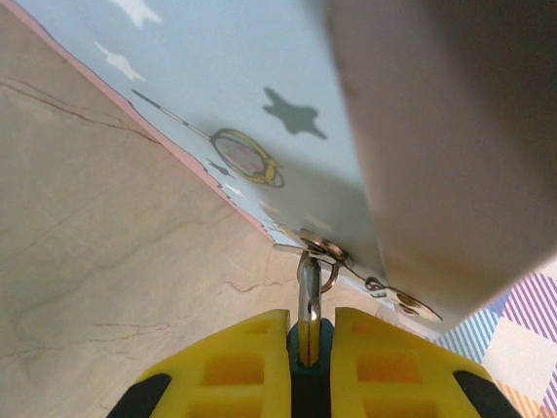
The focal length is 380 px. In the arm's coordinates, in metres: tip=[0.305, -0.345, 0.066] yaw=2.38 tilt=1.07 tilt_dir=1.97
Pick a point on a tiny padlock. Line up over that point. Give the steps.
Tiny padlock: pixel (309, 316)
Spot straight below the gripper: (173, 251)
Gap right in the picture ≈ -0.002 m
Gap up in the picture ≈ 0.014 m, after correcting for the viewing angle (in raw pixels, the point is below the landing spot)
Picture right, in the arm's axes = (cos(yaw), sin(yaw)) = (cos(2.38), sin(2.38)) = (-0.724, 0.690)
Picture up, in the arm's axes = (-sin(yaw), cos(yaw)) = (-0.690, -0.724)
Move = gap right × picture right + gap up × picture up = -0.002 × (-0.724, 0.690) + 0.014 × (-0.690, -0.724) = (-0.008, -0.012) m
Goal = tip + move = (0.305, -0.345) + (-0.008, -0.012) = (0.297, -0.357) m
Length of the move = √((-0.008)² + (-0.012)²) = 0.014 m
Lined up already (within 0.02 m)? 0.014 < 0.02, so yes
